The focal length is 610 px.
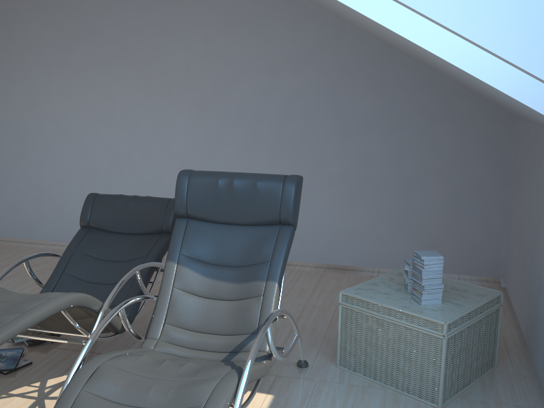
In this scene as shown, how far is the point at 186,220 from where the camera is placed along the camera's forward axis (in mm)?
3603

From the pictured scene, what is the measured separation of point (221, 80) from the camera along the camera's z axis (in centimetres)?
589

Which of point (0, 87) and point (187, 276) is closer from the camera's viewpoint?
point (187, 276)

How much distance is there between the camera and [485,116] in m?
5.35

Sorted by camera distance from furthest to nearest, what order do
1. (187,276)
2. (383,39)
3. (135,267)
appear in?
1. (383,39)
2. (135,267)
3. (187,276)

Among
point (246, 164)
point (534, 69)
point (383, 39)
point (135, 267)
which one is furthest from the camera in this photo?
point (246, 164)

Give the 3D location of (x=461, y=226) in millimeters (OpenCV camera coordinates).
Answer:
(1744, 206, 5578)

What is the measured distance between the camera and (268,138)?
5877 millimetres

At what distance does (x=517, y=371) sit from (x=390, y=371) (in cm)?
88

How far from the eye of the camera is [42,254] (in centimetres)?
402

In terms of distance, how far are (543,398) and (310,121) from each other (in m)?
3.18

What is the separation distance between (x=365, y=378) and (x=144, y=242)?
5.67 feet

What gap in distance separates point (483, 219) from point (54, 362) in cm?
379

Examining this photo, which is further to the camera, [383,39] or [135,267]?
[383,39]

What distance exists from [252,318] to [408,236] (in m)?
2.87

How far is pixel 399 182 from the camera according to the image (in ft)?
18.5

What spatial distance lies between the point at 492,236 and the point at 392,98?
1.55m

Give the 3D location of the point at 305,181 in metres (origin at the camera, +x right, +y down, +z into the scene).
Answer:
(0.32, -0.22, 5.87)

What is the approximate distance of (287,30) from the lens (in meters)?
5.64

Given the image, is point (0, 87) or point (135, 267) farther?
point (0, 87)

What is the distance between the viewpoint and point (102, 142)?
6.32 metres

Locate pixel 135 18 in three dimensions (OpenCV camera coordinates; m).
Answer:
(-1.33, -1.80, 5.98)

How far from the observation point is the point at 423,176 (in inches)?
220
